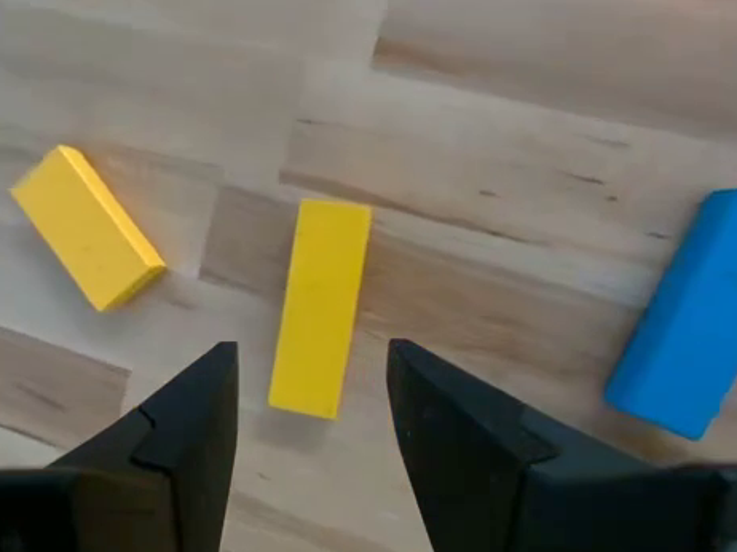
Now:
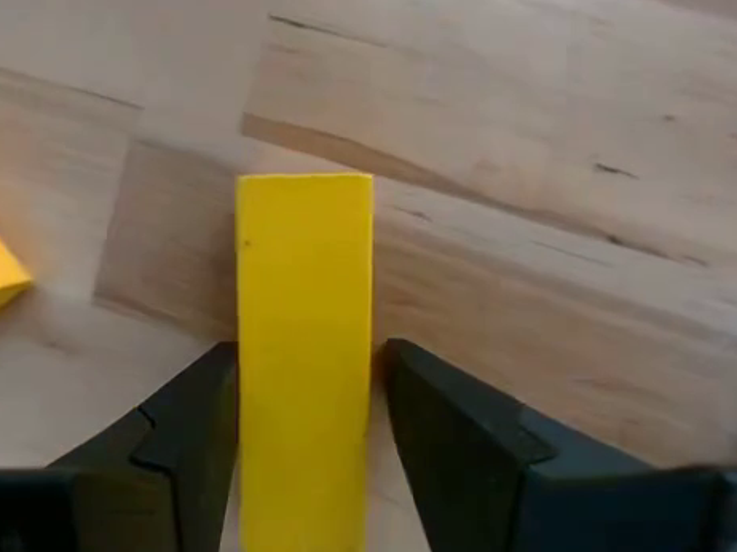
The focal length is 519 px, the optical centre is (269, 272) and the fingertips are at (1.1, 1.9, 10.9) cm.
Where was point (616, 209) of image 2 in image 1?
[493, 216]
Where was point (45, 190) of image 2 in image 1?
[173, 216]
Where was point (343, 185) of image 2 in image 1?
[352, 212]
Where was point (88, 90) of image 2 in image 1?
[197, 161]
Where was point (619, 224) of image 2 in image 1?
[496, 224]
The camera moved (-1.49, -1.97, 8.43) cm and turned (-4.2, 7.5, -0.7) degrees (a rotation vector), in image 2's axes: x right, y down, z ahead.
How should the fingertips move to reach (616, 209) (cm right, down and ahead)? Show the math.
Same point in image 1: (493, 216)
Lens distortion: small
Without the rotation = (493, 216) rotated by (4.2, -7.5, 0.7) degrees = (419, 183)
Parallax in x = 419 - 616 = -197 px
Pixels from centre = 419 - 269 = 150 px
Depth = (focal length * move right - pixels from centre * move ahead) / parallax = (519 * (-1.49) - 150 * 8.43) / (-197) = (-773.31 - 1264.5) / (-197) = -2037.81 / (-197) = 10.3 cm
Right of the camera = (x - centre x) * depth / focal length = (616 - 269) * 10.3 / 519 = 6.9 cm
Down from the camera = (y - centre y) * depth / focal length = (209 - 272) * 10.3 / 519 = -1.3 cm
Offset = (right, down, depth) - fingertips = (6.9, -1.3, 10.3) - (1.1, 1.9, 10.9) = (5.8, -3.2, -0.6) cm
If I closed now, would that point be between the fingertips? no
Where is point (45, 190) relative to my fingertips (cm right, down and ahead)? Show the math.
Same point in image 1: (173, 216)
Lens distortion: small
Without the rotation = (173, 216) rotated by (4.2, -7.5, 0.7) degrees = (100, 173)
Parallax in x = 100 - 45 = 55 px
Pixels from centre = 100 - 269 = -169 px
Depth = (focal length * move right - pixels from centre * move ahead) / parallax = (519 * (-1.49) - (-169) * 8.43) / 55 = (-773.31 - (-1424.67)) / 55 = 651.36 / 55 = 11.8 cm
Right of the camera = (x - centre x) * depth / focal length = (45 - 269) * 11.8 / 519 = -5.1 cm
Down from the camera = (y - centre y) * depth / focal length = (190 - 272) * 11.8 / 519 = -1.9 cm
Offset = (right, down, depth) - fingertips = (-5.1, -1.9, 11.8) - (1.1, 1.9, 10.9) = (-6.2, -3.8, 0.9) cm
If I closed now, would that point be between the fingertips? no
